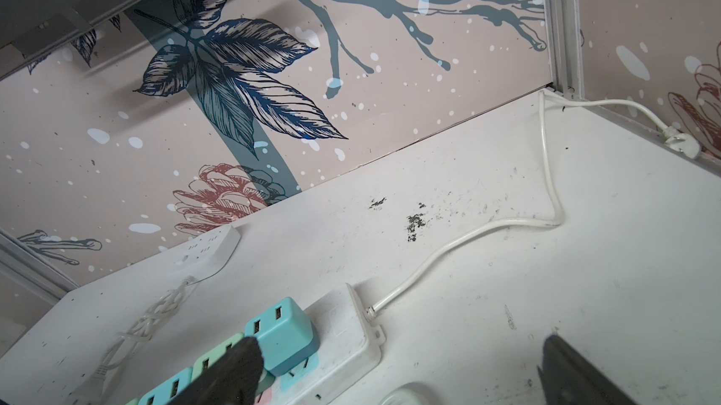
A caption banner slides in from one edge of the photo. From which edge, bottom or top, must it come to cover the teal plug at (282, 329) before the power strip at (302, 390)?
Top

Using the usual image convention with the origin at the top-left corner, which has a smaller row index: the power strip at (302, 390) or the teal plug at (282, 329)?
The teal plug

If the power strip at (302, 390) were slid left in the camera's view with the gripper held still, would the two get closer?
No

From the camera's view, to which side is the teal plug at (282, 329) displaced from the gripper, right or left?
Left

